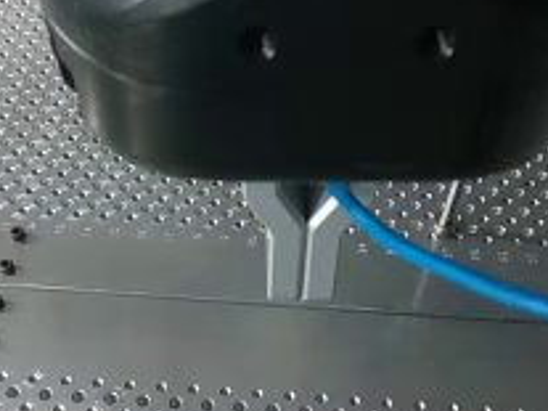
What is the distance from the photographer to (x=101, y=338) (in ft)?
1.690

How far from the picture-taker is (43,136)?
2.107ft

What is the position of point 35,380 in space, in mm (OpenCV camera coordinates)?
(-149, 109, 494)

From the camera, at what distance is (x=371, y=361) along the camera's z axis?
51.5 centimetres

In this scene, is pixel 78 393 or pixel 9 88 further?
pixel 9 88

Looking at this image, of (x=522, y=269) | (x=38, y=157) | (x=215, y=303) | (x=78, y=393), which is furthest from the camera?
(x=38, y=157)

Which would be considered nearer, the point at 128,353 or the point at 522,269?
the point at 128,353

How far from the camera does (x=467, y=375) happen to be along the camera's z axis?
0.512m

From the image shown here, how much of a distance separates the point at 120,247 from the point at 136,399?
12.3cm

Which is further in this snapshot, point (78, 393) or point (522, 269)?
point (522, 269)

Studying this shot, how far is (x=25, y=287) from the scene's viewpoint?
0.538m

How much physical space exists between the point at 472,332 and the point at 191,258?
0.197 metres

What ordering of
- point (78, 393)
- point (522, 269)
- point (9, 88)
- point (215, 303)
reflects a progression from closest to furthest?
1. point (78, 393)
2. point (215, 303)
3. point (522, 269)
4. point (9, 88)

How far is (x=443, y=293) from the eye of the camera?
556 millimetres

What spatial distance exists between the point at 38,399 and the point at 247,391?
128 mm

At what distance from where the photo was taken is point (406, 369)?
1.680ft

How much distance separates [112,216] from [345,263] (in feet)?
0.570

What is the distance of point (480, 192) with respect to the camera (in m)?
0.623

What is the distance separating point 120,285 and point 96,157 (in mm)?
129

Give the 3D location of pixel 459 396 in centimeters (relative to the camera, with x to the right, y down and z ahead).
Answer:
(11.5, 11.9, 50.1)

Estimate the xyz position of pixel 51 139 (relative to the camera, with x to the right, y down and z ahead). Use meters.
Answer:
(-0.178, -0.053, 0.639)

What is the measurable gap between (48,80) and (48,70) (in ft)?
0.047

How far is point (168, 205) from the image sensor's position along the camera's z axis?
59.8cm
